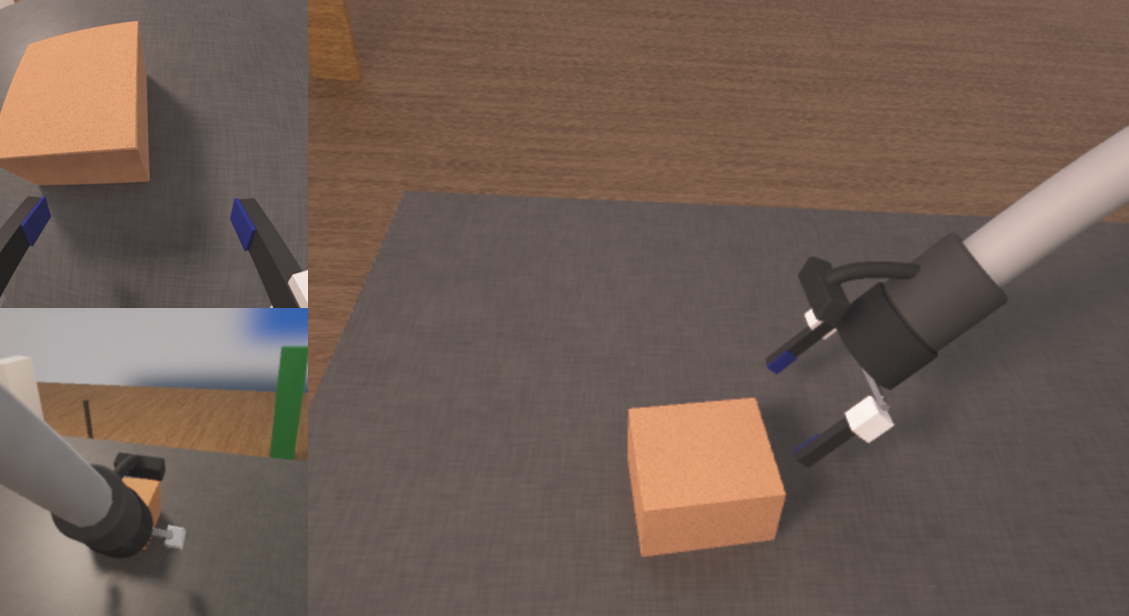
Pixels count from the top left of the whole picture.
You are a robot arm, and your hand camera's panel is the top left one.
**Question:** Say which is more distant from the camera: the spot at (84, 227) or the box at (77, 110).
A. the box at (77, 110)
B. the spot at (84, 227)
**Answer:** B

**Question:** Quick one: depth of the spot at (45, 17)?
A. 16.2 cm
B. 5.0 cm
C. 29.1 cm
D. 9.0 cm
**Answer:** C

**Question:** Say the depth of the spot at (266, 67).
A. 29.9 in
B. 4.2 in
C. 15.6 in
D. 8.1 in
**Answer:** D

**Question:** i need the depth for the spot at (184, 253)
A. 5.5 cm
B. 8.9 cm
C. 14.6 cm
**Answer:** C

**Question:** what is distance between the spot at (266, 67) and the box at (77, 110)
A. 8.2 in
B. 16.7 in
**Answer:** A

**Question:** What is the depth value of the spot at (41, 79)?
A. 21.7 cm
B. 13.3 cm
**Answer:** B

